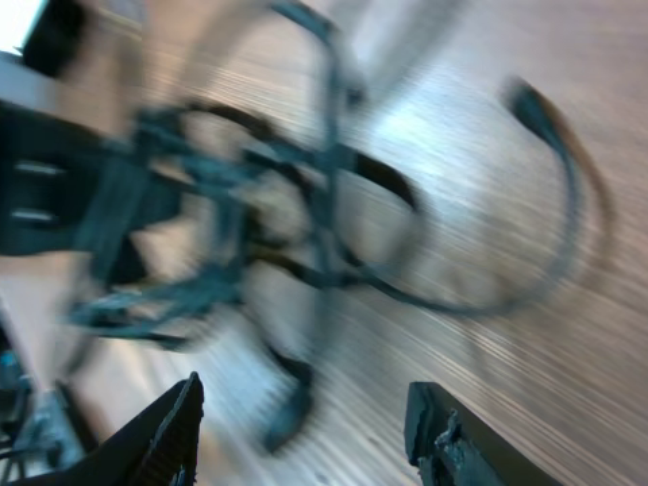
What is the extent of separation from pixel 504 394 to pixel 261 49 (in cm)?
32.6

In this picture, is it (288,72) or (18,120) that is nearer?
(18,120)

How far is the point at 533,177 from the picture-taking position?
0.229 metres

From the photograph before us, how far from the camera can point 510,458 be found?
63mm

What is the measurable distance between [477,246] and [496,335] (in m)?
0.048

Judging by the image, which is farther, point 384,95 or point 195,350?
point 195,350

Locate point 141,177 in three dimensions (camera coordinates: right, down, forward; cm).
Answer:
(-8.2, -2.9, 19.3)

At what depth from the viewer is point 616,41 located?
21.6cm

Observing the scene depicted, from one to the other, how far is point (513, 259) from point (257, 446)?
21.7 cm

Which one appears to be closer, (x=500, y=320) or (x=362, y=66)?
(x=500, y=320)

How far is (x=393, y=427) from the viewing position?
0.253m

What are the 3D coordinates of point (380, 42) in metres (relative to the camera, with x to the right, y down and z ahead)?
(0.039, -0.139, 0.303)

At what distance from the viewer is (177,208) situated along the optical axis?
0.655 feet

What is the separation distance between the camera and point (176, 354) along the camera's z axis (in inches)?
15.11

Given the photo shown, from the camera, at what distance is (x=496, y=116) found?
245 mm

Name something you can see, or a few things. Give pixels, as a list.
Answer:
- cables (249, 218)

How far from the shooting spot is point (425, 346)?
0.249 m

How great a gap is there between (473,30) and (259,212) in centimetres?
19.4
